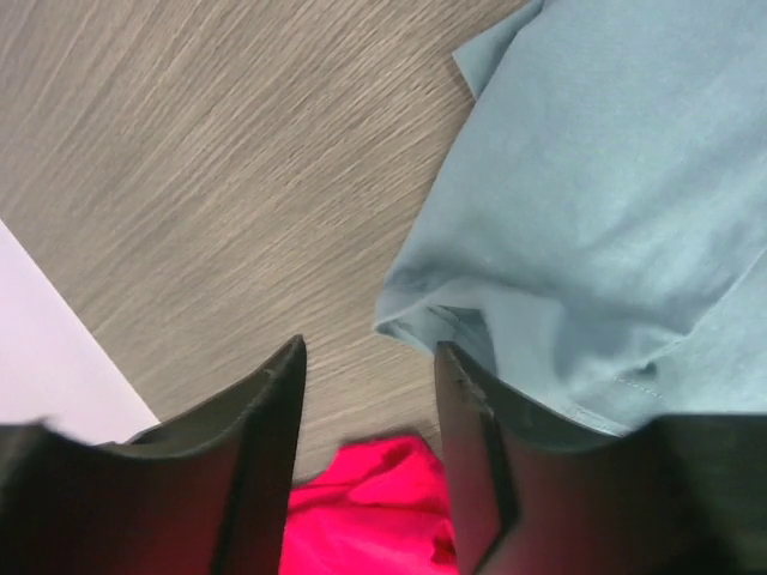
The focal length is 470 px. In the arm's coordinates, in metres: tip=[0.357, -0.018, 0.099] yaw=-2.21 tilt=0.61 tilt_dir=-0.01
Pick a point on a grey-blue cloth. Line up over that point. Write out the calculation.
Grey-blue cloth: at (584, 246)
Going straight down, the gripper lands at: (443, 266)
Error right in the picture ≈ 0.059 m
Error up in the picture ≈ 0.016 m
Picture right, in the arm's axes = (cos(yaw), sin(yaw)) = (cos(-2.21), sin(-2.21)) = (-0.597, -0.803)
Picture up, in the arm's axes = (-sin(yaw), cos(yaw)) = (0.803, -0.597)
Move = error right · picture right + error up · picture up = 0.059 · (-0.597, -0.803) + 0.016 · (0.803, -0.597) = (-0.022, -0.057) m
Target = tip + move = (0.357, -0.018) + (-0.022, -0.057) = (0.335, -0.075) m
Length of the move = √((-0.022)² + (-0.057)²) = 0.061 m
Already lined up (within 0.02 m)? 0.061 ≥ 0.02, so no
